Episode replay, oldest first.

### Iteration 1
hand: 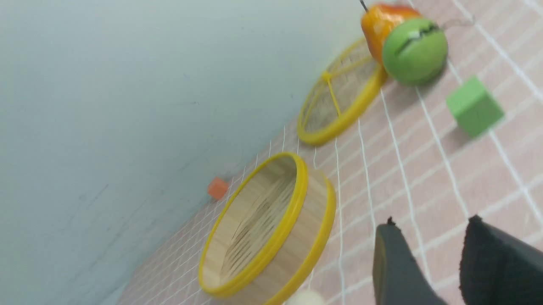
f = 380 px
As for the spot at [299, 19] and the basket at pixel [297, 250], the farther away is the spot at [299, 19].
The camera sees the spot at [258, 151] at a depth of 837 mm.
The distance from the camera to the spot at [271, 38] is 720 mm.
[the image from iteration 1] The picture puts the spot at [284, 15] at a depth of 699 mm.

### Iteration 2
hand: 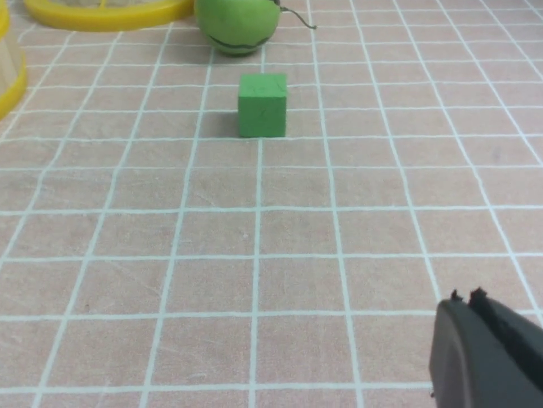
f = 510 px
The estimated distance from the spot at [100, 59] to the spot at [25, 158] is 154 mm.
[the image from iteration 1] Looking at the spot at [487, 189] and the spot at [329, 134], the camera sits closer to the spot at [487, 189].

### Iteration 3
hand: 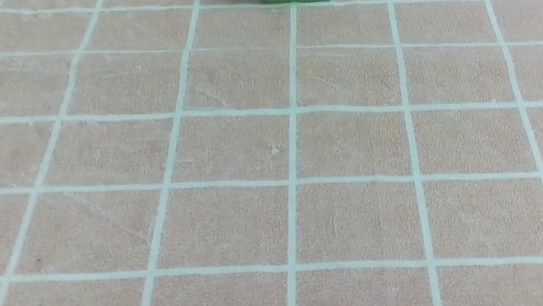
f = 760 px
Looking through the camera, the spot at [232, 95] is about 332 mm away.
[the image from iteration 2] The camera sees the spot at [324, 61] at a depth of 470 mm.
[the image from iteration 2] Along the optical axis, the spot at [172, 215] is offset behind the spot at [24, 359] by 75 mm.
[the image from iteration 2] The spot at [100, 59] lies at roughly 476 mm from the camera.
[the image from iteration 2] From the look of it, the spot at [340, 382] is 237 mm from the camera.
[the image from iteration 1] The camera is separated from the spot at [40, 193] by 868 mm.
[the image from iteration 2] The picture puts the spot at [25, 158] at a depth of 362 mm.
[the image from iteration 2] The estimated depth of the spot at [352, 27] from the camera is 524 mm.
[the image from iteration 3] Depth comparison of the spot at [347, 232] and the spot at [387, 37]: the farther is the spot at [387, 37].
